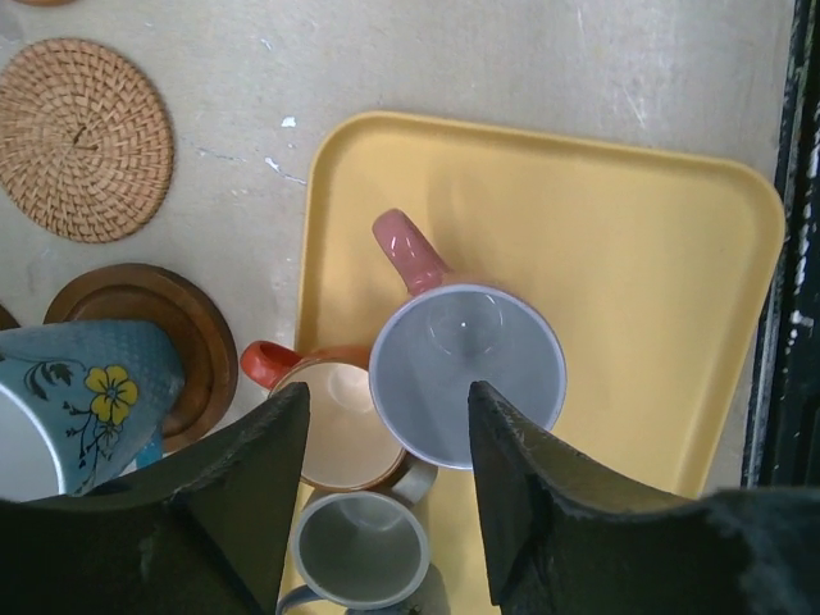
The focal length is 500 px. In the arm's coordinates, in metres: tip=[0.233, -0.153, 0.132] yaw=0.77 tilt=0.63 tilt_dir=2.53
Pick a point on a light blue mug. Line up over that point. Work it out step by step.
Light blue mug: pixel (90, 387)
Spot straight below the gripper: (409, 353)
Gap right in the image ~ -0.120 m
Gap up in the image ~ -0.013 m
Image right, in the arm's axes = (cos(yaw), sin(yaw)) = (cos(0.77), sin(0.77)) = (0.718, 0.696)
Image up, in the arm's axes = (-sin(yaw), cos(yaw)) = (-0.696, 0.718)
Move = gap right * image right + gap up * image up = -0.120 * (0.718, 0.696) + (-0.013) * (-0.696, 0.718) = (-0.077, -0.093) m
New position = tip + move = (0.233, -0.153) + (-0.077, -0.093) = (0.156, -0.246) m
Distance to move = sqrt((-0.077)**2 + (-0.093)**2) = 0.121 m
Already lined up (within 0.02 m)? 0.121 >= 0.02, so no
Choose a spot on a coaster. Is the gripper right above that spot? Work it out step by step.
Coaster: pixel (86, 144)
Spot straight below the gripper: (409, 353)
Gap right in the image ~ -0.174 m
Gap up in the image ~ 0.086 m
Image right, in the arm's axes = (cos(yaw), sin(yaw)) = (cos(0.77), sin(0.77)) = (0.718, 0.696)
Image up, in the arm's axes = (-sin(yaw), cos(yaw)) = (-0.696, 0.718)
Move = gap right * image right + gap up * image up = -0.174 * (0.718, 0.696) + 0.086 * (-0.696, 0.718) = (-0.185, -0.059) m
New position = tip + move = (0.233, -0.153) + (-0.185, -0.059) = (0.048, -0.212) m
Distance to move = sqrt((-0.185)**2 + (-0.059)**2) = 0.194 m
Lined up (within 0.02 m)? 0.194 >= 0.02, so no
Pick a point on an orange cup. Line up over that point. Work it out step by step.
Orange cup: pixel (354, 454)
Spot straight below the gripper: (409, 353)
Gap right in the image ~ -0.031 m
Gap up in the image ~ -0.061 m
Image right, in the arm's axes = (cos(yaw), sin(yaw)) = (cos(0.77), sin(0.77)) = (0.718, 0.696)
Image up, in the arm's axes = (-sin(yaw), cos(yaw)) = (-0.696, 0.718)
Move = gap right * image right + gap up * image up = -0.031 * (0.718, 0.696) + (-0.061) * (-0.696, 0.718) = (0.020, -0.065) m
New position = tip + move = (0.233, -0.153) + (0.020, -0.065) = (0.253, -0.218) m
Distance to move = sqrt(0.020**2 + (-0.065)**2) = 0.068 m
Already lined up (within 0.02 m)? 0.068 >= 0.02, so no
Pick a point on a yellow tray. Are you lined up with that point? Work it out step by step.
Yellow tray: pixel (645, 250)
Spot straight below the gripper: (409, 353)
Gap right in the image ~ 0.106 m
Gap up in the image ~ 0.034 m
Image right, in the arm's axes = (cos(yaw), sin(yaw)) = (cos(0.77), sin(0.77)) = (0.718, 0.696)
Image up, in the arm's axes = (-sin(yaw), cos(yaw)) = (-0.696, 0.718)
Move = gap right * image right + gap up * image up = 0.106 * (0.718, 0.696) + 0.034 * (-0.696, 0.718) = (0.052, 0.098) m
New position = tip + move = (0.233, -0.153) + (0.052, 0.098) = (0.285, -0.055) m
Distance to move = sqrt(0.052**2 + 0.098**2) = 0.111 m
Lined up (within 0.02 m)? 0.111 >= 0.02, so no
